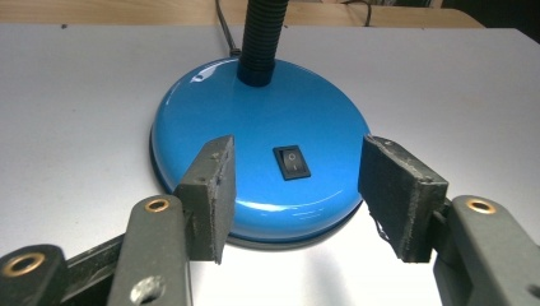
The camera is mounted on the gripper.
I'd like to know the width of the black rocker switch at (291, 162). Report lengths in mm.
14 mm
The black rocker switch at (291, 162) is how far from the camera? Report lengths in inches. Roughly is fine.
6 in
